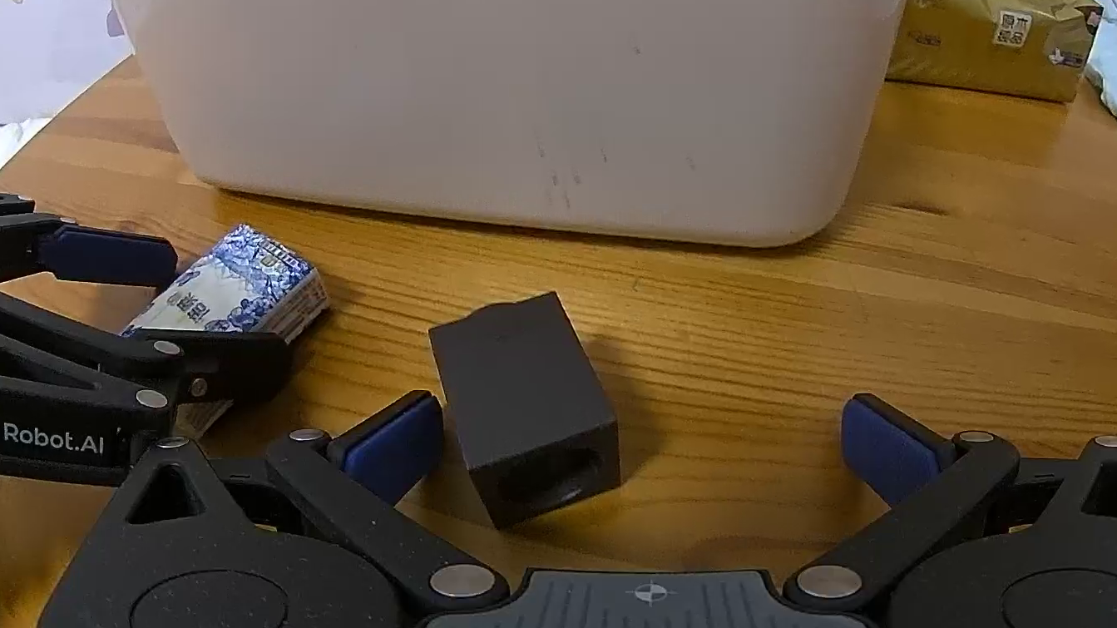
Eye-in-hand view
Q: Can you see a black charger block?
A: yes
Q: What's the camera's distance to the yellow-brown tissue package? Use a full sentence.
A: Seen from the camera, the yellow-brown tissue package lies at a depth of 26.5 centimetres.
